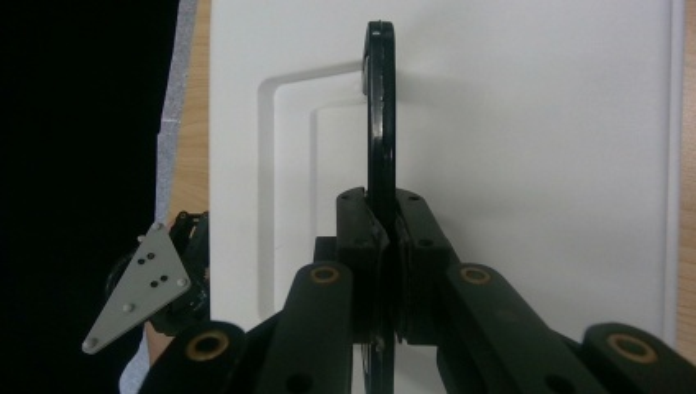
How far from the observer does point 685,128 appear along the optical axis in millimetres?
208

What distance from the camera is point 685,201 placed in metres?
0.209

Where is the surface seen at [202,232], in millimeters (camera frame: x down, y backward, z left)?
(31, -313, 127)

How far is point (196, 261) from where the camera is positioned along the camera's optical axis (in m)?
0.299

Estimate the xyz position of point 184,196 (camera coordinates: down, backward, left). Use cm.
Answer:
(0.0, -39.6, 18.1)

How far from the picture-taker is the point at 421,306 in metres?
0.080

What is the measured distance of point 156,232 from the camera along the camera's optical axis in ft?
0.837

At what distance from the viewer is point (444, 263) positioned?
3.09 inches

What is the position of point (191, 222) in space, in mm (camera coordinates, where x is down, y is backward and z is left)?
(23, -322, 141)

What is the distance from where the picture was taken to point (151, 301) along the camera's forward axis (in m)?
0.234

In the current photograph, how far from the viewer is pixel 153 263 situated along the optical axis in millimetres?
244

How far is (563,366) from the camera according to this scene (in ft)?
0.167

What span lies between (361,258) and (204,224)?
10.72 inches
